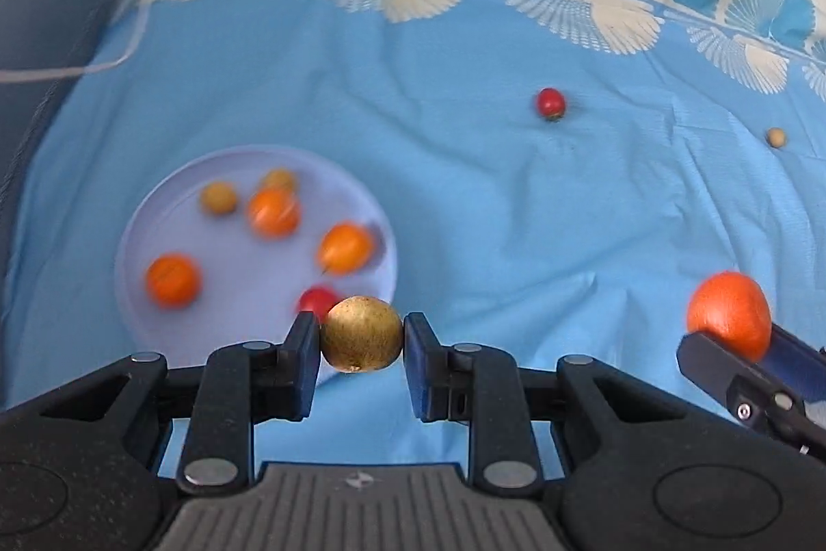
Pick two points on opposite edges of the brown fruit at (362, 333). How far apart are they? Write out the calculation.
Real size ≈ 2.1 cm
Opposite edges: (362, 296), (362, 372)
Apparent size = 372 − 296 = 76 px
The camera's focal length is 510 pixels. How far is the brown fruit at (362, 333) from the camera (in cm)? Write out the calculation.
Depth = focal length × real size / apparent size = 510 × 2.1 / 76 = 14.1 cm
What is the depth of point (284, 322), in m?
0.333
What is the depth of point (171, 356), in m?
0.305
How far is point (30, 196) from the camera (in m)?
0.359
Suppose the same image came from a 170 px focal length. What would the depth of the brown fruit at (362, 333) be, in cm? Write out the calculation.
Depth = focal length × real size / apparent size = 170 × 2.1 / 76 = 4.7 cm
